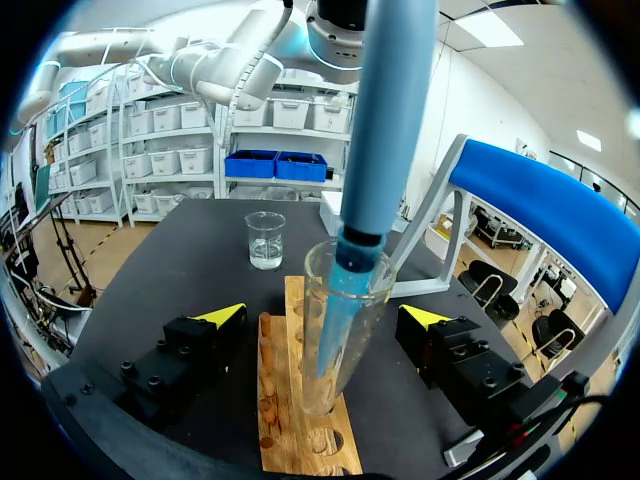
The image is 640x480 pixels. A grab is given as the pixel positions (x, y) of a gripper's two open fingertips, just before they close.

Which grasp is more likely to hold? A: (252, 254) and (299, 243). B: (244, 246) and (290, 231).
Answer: B

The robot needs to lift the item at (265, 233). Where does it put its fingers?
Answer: [[239, 235], [290, 235]]

